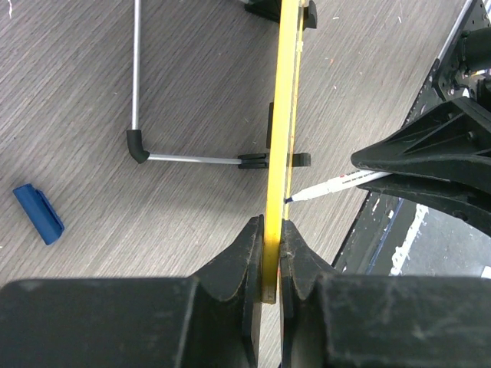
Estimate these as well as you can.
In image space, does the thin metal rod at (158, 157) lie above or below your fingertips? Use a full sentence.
The thin metal rod at (158, 157) appears above the fingertips in the photo.
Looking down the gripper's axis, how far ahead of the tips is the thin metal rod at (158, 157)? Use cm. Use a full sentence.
The fingertips would come level with the thin metal rod at (158, 157) after a forward move of 10.3 cm.
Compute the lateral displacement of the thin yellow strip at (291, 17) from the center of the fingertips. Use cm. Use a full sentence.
To line the gripper up with the thin yellow strip at (291, 17), it needs to move 0.8 cm to the right.
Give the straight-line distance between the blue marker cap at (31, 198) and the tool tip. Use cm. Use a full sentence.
The separation between the fingertips and the blue marker cap at (31, 198) measures 17.0 cm.
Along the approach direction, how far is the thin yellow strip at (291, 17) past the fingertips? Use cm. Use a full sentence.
Projected onto the approach axis, the distance from the fingertips to the thin yellow strip at (291, 17) comes to 3.5 cm.
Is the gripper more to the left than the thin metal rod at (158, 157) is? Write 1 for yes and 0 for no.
0
